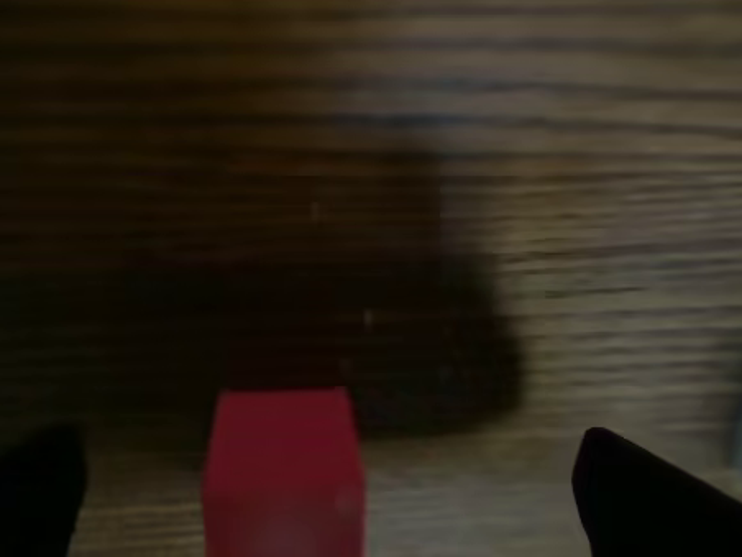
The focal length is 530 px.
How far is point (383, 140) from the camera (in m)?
0.094
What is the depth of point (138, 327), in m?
0.102
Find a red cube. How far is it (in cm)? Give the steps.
Location: (286, 472)
Edge pixels: (206, 472), (361, 472)
Size in pixels = 361 − 206 = 155 px
Actual size ≈ 2.5 cm
Distance = focal length × actual size / size in pixels = 530 × 2.5 / 155 = 8.5 cm
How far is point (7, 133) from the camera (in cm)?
9.1
